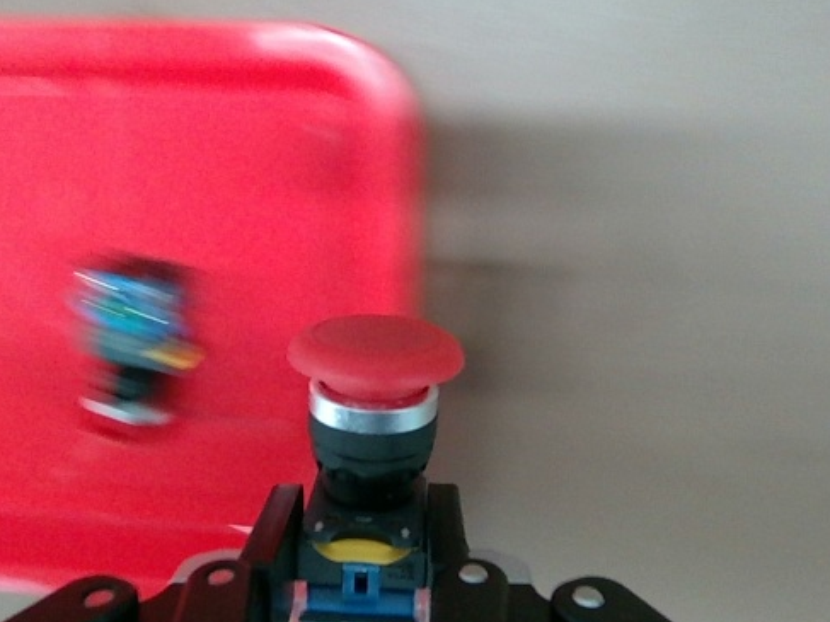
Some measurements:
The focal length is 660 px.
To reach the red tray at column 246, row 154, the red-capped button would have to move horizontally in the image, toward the left.
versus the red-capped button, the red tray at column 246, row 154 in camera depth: farther
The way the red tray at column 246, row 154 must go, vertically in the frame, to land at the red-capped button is down.
